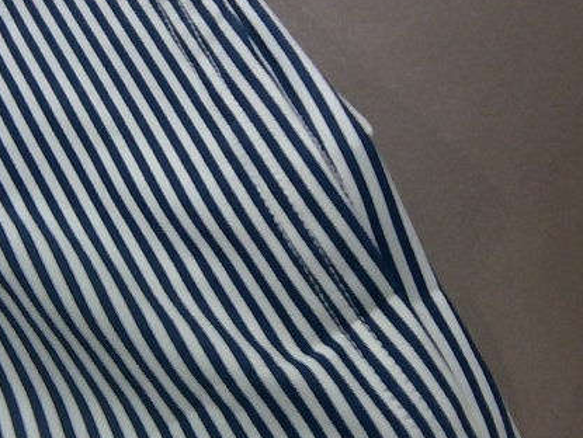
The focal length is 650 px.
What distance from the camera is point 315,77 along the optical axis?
0.210 meters

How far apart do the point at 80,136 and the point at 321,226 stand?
85mm

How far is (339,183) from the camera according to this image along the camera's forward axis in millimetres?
199

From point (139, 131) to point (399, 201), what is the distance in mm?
86

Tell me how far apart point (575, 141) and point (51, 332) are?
0.573 feet

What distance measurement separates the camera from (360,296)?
0.193m

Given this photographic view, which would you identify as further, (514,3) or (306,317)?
(514,3)

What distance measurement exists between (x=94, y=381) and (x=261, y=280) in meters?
0.058

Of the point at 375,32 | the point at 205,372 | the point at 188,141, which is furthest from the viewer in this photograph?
the point at 375,32

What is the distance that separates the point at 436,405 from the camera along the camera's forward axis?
0.180m

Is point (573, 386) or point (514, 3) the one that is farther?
point (514, 3)

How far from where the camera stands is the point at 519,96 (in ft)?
0.729

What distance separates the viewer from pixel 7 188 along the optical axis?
205 millimetres

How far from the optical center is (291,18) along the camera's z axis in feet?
0.761

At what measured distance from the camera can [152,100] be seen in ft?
0.706

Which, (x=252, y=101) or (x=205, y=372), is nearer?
(x=205, y=372)

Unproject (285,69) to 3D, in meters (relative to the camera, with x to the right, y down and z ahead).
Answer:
(-0.002, -0.048, 0.214)

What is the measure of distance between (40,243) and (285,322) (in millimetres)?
79

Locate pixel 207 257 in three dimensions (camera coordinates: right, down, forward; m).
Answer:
(-0.026, 0.012, 0.196)

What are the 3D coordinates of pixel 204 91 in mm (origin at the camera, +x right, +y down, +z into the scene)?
(-29, -42, 214)

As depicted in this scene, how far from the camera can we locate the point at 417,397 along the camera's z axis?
0.181 m

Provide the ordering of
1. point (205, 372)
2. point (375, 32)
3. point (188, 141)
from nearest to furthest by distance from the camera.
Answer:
1. point (205, 372)
2. point (188, 141)
3. point (375, 32)

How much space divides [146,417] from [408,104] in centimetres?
13.0
